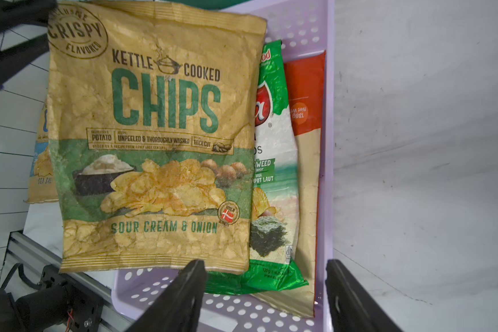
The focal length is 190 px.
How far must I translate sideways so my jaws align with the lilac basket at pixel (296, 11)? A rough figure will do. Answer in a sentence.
With respect to the gripper tips, the lateral displacement of the lilac basket is 32 mm to the right.

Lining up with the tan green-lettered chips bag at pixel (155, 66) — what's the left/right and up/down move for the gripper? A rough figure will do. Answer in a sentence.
Relative to where the gripper currently aims, the tan green-lettered chips bag at pixel (155, 66) lies 113 mm to the left and 80 mm up.

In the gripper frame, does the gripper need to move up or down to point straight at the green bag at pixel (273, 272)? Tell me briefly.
Shift down.

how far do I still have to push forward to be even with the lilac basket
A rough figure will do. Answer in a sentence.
The lilac basket lies ahead of the gripper tips, along the gripper axis, by 197 mm.

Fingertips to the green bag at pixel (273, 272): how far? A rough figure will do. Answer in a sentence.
The green bag at pixel (273, 272) sits 133 mm from the gripper's fingertips.

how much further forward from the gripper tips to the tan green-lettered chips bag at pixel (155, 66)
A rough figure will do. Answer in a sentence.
To be level with the tan green-lettered chips bag at pixel (155, 66), the gripper must still advance 150 mm.

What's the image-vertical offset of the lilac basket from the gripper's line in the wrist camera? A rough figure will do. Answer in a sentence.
The vertical component of the lilac basket's offset from the gripper axis, in the wrist image, is 131 mm up.

